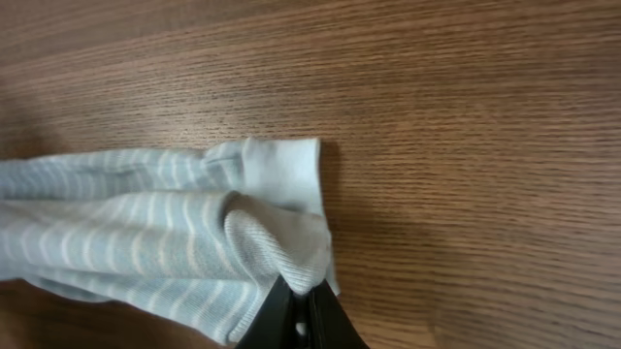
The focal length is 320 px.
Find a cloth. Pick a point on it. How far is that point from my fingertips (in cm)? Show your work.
Where the fingertips would meet: at (306, 288), depth ≈ 9.5 cm
Cloth: at (167, 231), depth ≈ 15.1 cm
Forward = object depth − fingertip depth = 15.1 − 9.5 = 5.6 cm
Right of the fingertips ≈ -6.7 cm
Down from the fingertips ≈ -0.7 cm
Distance = √(forward² + right² + down²) = √(5.6² + (-6.7)² + (-0.7)²) = 8.8 cm
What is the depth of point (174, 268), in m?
0.15
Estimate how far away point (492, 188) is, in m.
0.12
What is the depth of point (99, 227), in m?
0.16
